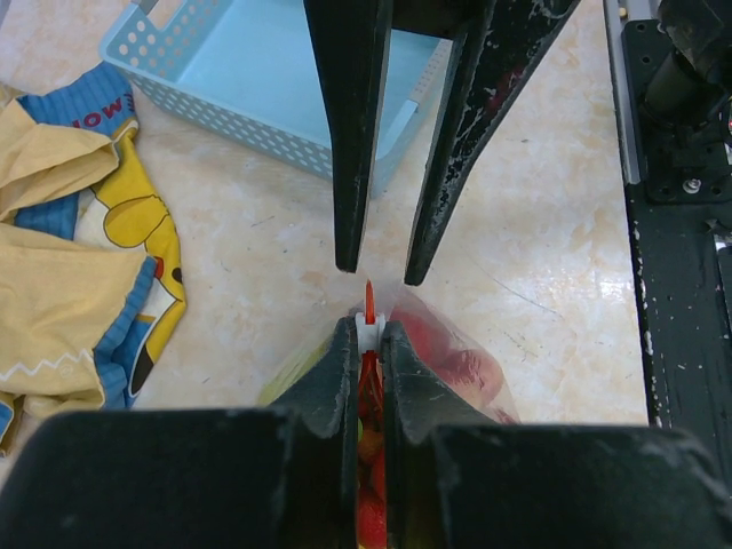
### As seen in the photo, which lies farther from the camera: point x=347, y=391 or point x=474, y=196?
point x=474, y=196

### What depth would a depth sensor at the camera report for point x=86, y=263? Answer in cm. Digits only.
39.4

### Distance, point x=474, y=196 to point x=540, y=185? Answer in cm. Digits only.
6.1

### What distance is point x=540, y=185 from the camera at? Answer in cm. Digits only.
40.7

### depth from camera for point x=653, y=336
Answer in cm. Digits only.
35.6

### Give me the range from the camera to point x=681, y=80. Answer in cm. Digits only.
35.6

